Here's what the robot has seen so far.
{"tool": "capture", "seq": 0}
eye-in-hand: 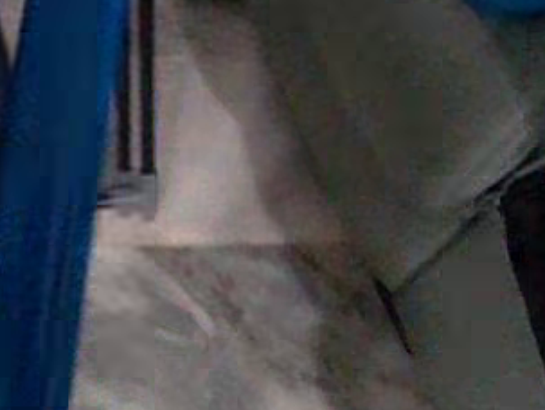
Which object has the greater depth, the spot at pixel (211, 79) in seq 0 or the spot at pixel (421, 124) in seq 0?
the spot at pixel (211, 79) in seq 0
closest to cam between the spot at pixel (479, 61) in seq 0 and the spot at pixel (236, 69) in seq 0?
the spot at pixel (479, 61) in seq 0
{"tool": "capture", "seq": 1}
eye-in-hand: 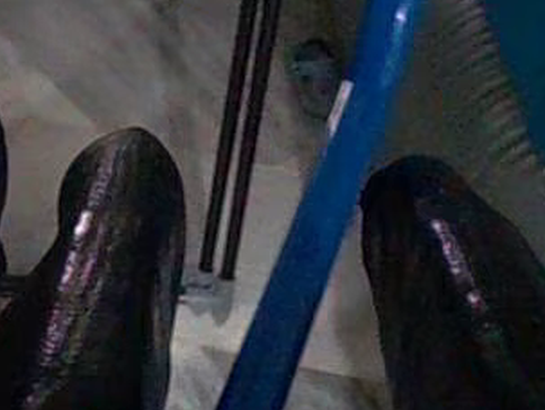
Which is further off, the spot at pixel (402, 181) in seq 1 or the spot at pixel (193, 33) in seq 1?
the spot at pixel (193, 33) in seq 1
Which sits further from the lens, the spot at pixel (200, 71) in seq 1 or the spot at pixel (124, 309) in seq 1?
the spot at pixel (200, 71) in seq 1
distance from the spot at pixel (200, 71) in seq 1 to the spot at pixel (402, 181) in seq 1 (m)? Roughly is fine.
~1.04 m
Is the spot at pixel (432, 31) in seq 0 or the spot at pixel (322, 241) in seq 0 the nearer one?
the spot at pixel (432, 31) in seq 0
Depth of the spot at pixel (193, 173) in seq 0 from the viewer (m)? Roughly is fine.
~0.91 m
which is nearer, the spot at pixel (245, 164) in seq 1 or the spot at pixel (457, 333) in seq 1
the spot at pixel (457, 333) in seq 1
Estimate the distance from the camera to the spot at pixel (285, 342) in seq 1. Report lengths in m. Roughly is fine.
~0.07 m
